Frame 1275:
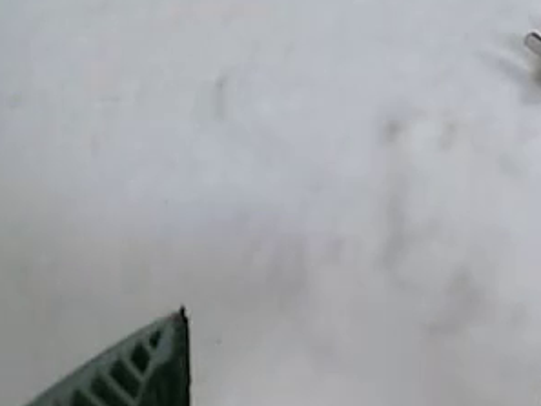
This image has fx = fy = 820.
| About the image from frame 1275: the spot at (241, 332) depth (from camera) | 0.21 meters |
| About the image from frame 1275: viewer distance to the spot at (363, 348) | 0.21 meters |
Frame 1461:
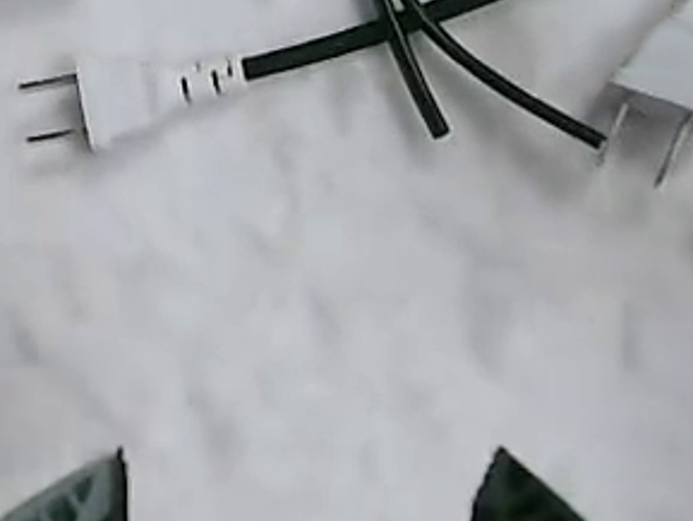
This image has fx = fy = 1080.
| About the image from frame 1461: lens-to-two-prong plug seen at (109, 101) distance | 0.25 meters |
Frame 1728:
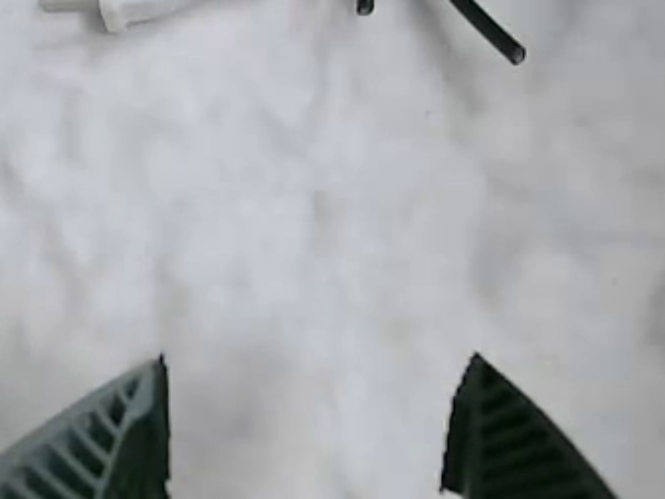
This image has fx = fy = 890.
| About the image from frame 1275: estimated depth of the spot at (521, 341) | 0.21 meters |
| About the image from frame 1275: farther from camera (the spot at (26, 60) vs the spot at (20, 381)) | The spot at (26, 60) |
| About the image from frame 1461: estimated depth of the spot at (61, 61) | 0.26 meters |
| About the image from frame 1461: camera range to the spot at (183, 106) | 0.25 meters |
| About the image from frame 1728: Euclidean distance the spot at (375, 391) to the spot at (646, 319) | 0.05 meters |
